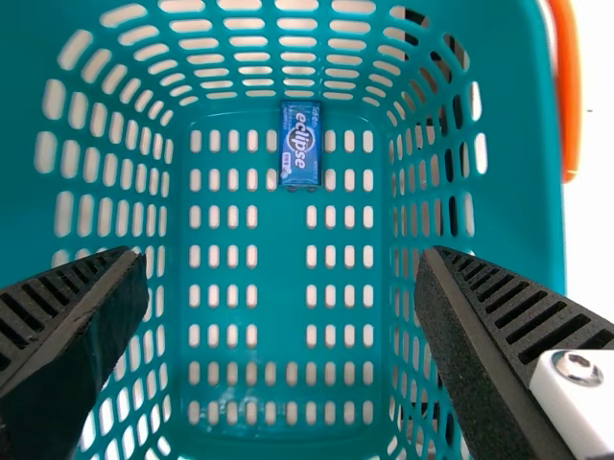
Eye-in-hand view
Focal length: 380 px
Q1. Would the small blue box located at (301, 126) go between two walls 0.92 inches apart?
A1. Nope.

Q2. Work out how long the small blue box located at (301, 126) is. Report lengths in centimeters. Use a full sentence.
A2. A ruler laid along the small blue box located at (301, 126) would read about 7.7 centimeters.

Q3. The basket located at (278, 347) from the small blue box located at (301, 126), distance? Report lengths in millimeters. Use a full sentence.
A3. The distance of the basket located at (278, 347) from the small blue box located at (301, 126) is about 206 millimeters.

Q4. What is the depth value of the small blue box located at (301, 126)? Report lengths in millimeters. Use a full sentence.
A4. In this image, the depth of the small blue box located at (301, 126) is roughly 336 millimeters.

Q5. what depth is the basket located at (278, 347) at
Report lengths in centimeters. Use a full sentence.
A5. Along the camera's viewing axis, the basket located at (278, 347) is 35.3 centimeters out.

